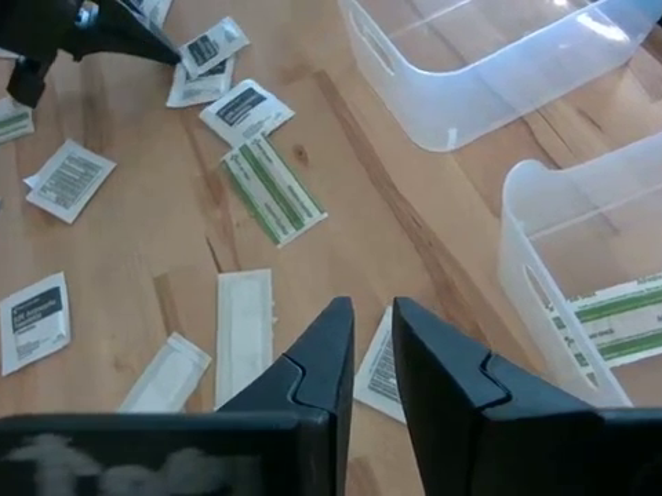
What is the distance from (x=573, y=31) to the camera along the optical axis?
0.242m

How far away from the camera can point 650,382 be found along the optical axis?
0.224 metres

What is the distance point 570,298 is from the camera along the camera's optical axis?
0.249 m

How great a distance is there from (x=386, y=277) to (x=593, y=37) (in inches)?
7.37

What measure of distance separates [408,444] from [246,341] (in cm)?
11.0

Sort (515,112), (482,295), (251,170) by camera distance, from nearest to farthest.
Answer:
1. (482,295)
2. (515,112)
3. (251,170)

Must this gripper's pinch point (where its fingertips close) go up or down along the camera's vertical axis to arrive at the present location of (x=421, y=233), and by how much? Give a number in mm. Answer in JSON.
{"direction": "up", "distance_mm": 27}

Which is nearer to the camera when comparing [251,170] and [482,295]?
[482,295]

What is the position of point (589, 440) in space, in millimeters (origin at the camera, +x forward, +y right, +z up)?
(40, 23, -17)

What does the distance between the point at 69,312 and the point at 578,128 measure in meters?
0.362

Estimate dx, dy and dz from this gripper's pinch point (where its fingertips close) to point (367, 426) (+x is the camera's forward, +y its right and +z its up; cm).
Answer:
(13.2, 0.8, -7.8)

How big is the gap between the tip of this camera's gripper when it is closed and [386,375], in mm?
152

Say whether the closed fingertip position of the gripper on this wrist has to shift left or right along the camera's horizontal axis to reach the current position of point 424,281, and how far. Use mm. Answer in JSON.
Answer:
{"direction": "right", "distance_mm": 44}

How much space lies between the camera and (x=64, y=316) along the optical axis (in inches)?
11.85

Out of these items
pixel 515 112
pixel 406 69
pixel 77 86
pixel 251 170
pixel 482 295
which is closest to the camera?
pixel 406 69

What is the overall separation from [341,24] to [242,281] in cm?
23.6

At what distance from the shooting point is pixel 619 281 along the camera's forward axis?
0.248 m

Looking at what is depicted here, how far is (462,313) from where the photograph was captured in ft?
0.846

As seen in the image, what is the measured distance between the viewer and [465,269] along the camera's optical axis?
0.879ft

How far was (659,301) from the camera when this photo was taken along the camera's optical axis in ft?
0.769

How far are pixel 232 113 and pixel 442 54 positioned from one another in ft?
0.554

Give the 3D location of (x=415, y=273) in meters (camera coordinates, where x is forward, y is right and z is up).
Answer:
(0.273, 0.052, -0.015)

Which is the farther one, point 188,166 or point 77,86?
point 77,86

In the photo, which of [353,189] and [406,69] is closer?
[406,69]

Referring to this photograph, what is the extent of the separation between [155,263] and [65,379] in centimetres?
9.0

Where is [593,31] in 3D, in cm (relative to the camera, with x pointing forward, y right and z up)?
(25.2, 15.1, 12.5)

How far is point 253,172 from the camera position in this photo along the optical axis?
0.325m
